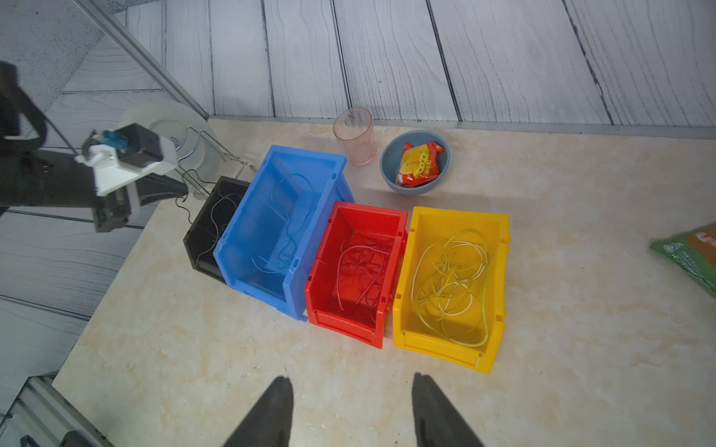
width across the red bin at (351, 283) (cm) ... 12
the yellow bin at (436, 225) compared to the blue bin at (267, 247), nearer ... yellow bin
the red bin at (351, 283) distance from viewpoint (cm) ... 42
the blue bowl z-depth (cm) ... 45
